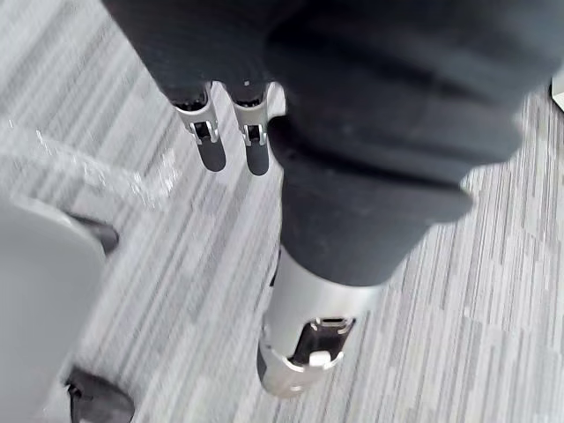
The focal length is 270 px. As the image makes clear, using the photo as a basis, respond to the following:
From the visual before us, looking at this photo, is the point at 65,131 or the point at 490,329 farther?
the point at 490,329

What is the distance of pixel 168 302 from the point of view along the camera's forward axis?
0.53 m

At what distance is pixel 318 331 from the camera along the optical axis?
77 mm

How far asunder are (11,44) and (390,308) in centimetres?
104.1

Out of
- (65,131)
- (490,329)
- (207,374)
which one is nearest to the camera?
(65,131)

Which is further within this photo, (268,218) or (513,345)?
(513,345)

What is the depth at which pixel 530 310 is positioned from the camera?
1219 millimetres

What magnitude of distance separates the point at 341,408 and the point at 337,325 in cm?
77.7

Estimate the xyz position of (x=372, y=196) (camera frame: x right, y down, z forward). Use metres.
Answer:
(0.015, -0.004, 0.049)

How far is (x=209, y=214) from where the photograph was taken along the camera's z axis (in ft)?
1.90

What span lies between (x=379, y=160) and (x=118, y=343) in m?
0.60

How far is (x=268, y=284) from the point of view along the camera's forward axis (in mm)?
627

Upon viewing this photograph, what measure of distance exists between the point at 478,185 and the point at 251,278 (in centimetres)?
102.4

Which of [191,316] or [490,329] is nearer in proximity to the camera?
[191,316]

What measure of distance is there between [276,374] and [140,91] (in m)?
0.61

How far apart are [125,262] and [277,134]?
0.55m

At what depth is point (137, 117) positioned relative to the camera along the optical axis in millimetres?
532

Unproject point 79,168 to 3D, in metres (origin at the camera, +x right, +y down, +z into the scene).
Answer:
(-0.379, -0.092, 0.484)

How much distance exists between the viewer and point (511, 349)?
1119 mm

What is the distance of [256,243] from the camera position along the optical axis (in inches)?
24.44

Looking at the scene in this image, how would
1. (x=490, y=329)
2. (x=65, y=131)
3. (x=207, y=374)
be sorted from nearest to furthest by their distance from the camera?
(x=65, y=131) → (x=207, y=374) → (x=490, y=329)

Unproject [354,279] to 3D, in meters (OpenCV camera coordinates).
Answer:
(0.016, 0.014, 0.064)

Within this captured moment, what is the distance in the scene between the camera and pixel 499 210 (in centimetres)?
115.2
